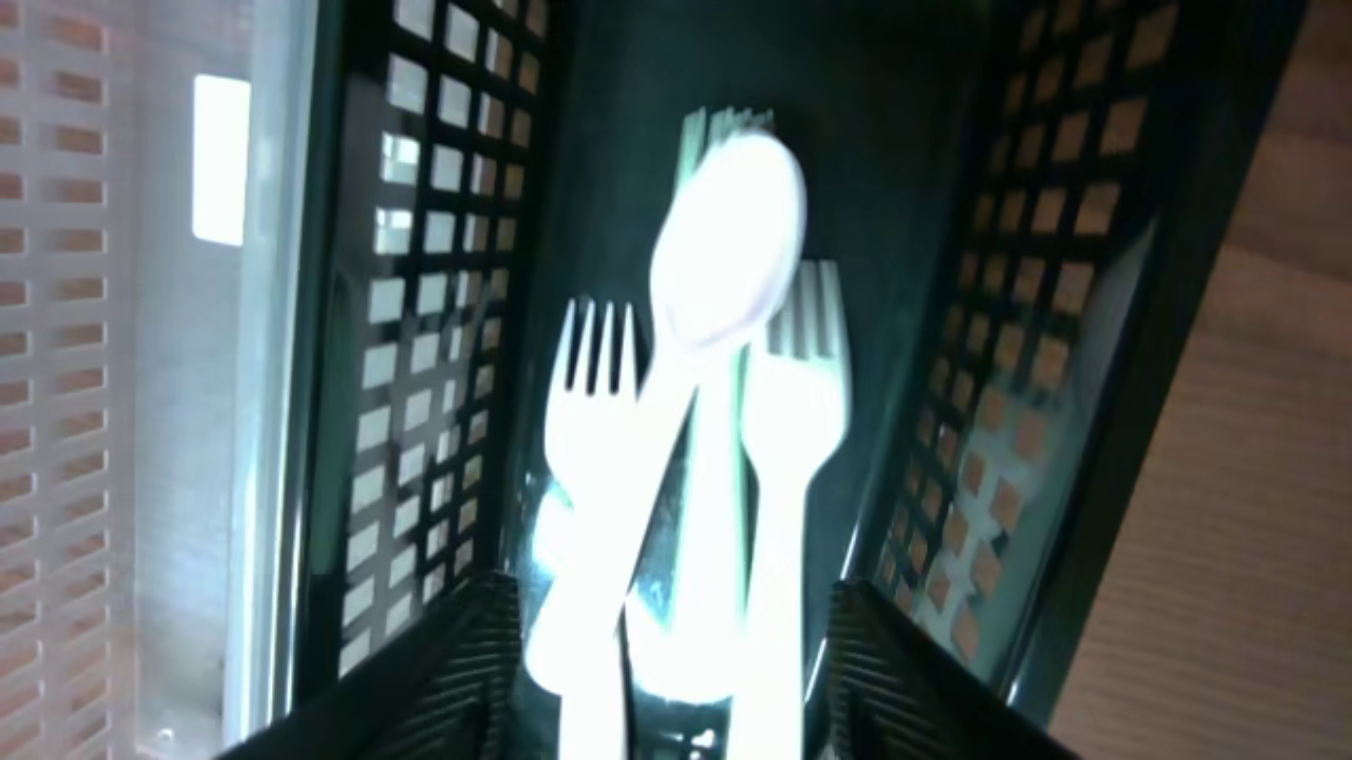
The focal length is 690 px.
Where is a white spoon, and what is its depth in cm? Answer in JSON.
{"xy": [729, 241], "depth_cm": 15.1}
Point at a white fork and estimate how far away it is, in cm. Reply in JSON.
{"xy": [588, 414], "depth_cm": 17.4}
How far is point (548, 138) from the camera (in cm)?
17.1
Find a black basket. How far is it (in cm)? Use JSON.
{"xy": [1021, 136], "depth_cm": 13.9}
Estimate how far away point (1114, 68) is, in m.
0.112
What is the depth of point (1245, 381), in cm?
16.8
